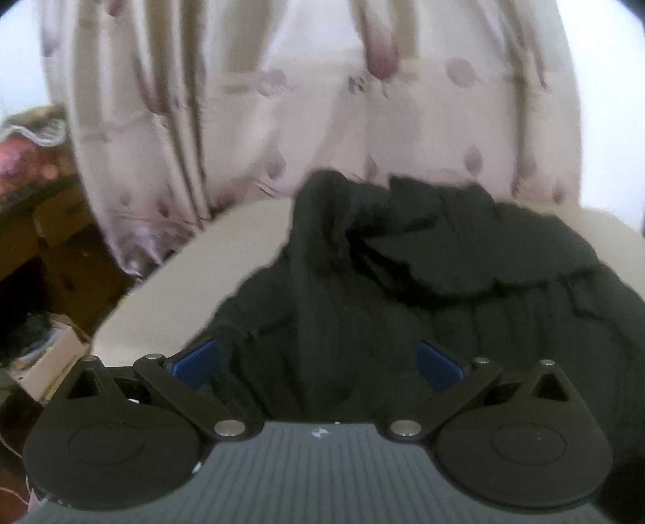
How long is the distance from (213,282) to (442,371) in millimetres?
400

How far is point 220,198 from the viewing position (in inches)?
31.04

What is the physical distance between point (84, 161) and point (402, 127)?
3.189 ft

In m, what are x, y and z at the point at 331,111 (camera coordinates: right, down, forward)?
(0.032, -0.393, 0.670)

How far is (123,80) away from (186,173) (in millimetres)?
428

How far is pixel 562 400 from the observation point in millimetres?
62

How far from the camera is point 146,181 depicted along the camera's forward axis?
0.82 meters

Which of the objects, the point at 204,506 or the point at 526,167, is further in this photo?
the point at 526,167

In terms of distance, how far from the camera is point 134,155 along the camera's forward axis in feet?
2.55

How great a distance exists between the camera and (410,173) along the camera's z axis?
691 mm

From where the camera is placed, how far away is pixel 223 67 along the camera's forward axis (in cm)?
62.0

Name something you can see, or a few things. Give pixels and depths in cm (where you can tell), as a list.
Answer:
- beige table (210,258): 52.6 cm
- large black garment (423,274)

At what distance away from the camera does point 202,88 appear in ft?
2.12

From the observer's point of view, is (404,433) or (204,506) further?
(404,433)

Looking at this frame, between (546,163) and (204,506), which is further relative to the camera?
(546,163)

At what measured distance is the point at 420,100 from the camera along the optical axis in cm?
59.5

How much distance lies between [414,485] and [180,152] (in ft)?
2.82

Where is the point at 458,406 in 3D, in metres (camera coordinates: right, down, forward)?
(0.036, 0.035, 0.066)
